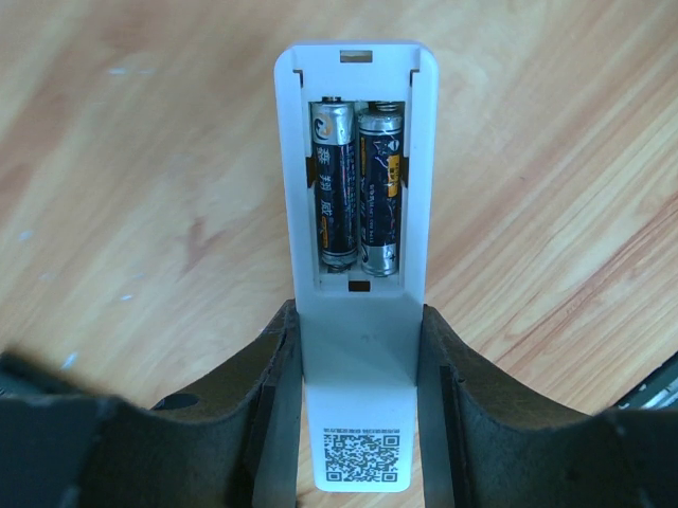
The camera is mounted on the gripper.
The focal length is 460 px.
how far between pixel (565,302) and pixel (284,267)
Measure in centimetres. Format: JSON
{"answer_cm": 12.3}
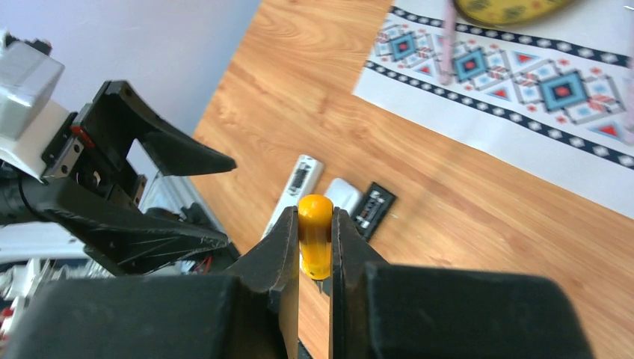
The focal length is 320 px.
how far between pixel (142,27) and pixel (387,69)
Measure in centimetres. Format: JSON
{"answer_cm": 50.0}
